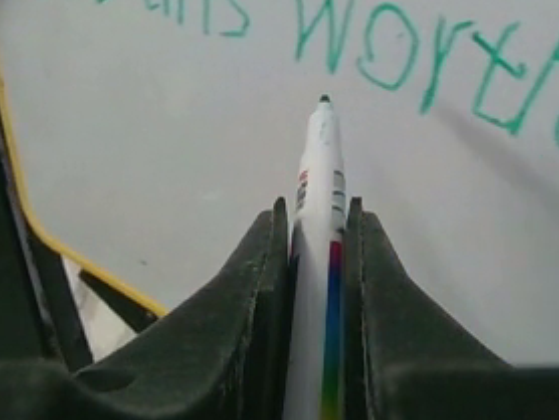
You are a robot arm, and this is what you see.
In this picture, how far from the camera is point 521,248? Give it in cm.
24.6 cm
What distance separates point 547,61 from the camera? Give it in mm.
212 mm
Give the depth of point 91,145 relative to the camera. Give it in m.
0.398 m
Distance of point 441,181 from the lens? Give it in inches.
10.1 in
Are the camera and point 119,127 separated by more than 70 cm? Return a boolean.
false
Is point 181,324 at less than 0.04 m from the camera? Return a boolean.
false
